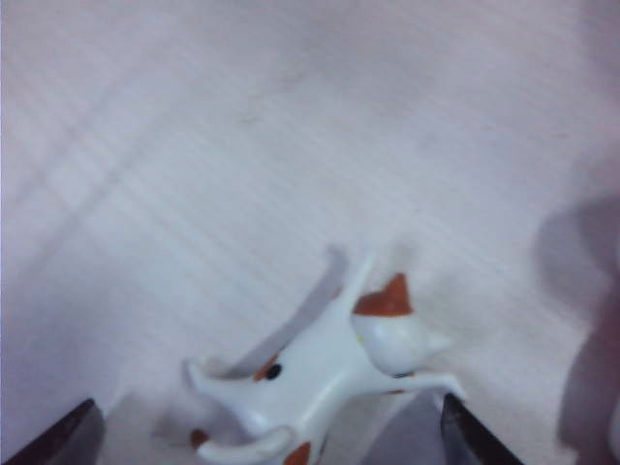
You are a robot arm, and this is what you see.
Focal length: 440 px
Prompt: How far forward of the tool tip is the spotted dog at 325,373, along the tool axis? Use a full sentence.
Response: The forward offset of the spotted dog at 325,373 from the gripper's fingertips along the gripper's axis is 0.5 cm.

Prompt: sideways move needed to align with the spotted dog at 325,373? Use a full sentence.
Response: The side offset from the fingertips to the spotted dog at 325,373 works out to 1.1 cm right.

